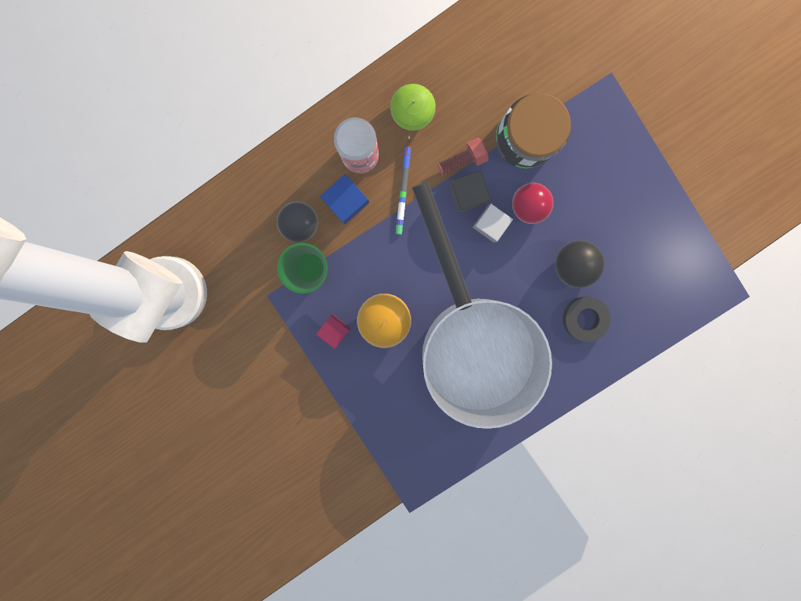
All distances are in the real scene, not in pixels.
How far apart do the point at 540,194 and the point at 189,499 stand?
2.193ft

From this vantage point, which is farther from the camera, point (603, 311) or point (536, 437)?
point (536, 437)

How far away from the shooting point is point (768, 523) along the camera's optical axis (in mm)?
1689

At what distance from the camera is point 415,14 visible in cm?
161.9

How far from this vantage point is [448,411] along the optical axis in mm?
925

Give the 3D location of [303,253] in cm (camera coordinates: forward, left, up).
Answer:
(98.5, 13.9, 6.6)

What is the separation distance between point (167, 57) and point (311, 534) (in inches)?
46.05

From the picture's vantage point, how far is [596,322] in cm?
99.7

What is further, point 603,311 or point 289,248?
point 603,311

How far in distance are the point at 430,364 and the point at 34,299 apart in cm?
52.2

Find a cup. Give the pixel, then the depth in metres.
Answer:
[302, 268], 0.992 metres

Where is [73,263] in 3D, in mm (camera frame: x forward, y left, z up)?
(730, 345, 39)

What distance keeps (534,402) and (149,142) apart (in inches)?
45.83

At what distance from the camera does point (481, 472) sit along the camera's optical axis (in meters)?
1.68

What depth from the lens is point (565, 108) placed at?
892 mm

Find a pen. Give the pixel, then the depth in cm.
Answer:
(404,188), 98.2 cm

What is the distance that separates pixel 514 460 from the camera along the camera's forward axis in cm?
167.6

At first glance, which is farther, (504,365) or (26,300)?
(504,365)

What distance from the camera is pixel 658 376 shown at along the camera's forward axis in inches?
65.67
